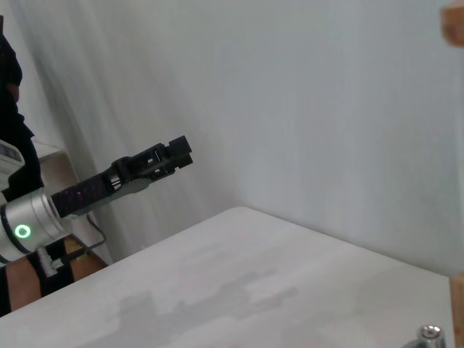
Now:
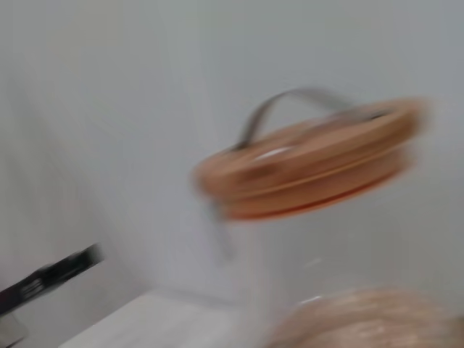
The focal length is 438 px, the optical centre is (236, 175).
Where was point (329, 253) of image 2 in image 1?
out of view
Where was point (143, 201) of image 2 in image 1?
[242, 106]
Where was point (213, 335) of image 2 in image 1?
[311, 265]
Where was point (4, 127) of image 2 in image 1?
[93, 13]
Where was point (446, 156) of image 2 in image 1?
out of view
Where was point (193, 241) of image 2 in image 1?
[298, 159]
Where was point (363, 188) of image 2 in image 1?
out of view
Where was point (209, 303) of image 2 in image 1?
[305, 229]
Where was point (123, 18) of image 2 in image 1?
out of view
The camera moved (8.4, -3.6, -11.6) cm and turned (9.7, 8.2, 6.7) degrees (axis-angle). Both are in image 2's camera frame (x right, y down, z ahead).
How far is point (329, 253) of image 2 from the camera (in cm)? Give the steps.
Same point in image 1: out of view, so can't triangulate
Depth by eye: about 52.7 cm
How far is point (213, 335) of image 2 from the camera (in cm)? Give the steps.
Same point in image 1: (311, 265)
Lens distortion: small
Corrected for the turn = (311, 265) rotated by (-9.7, -8.2, -6.7) degrees = (264, 337)
Disparity in x = 264 - 213 = 51 px
Pixels from centre = 264 - 236 = 28 px
Depth = (focal length * move right - pixels from centre * move ahead) / disparity = (438 * 8.4 - 28 * (-11.6)) / 51 = (3679.2 - (-324.8)) / 51 = 4004 / 51 = 78.5 cm
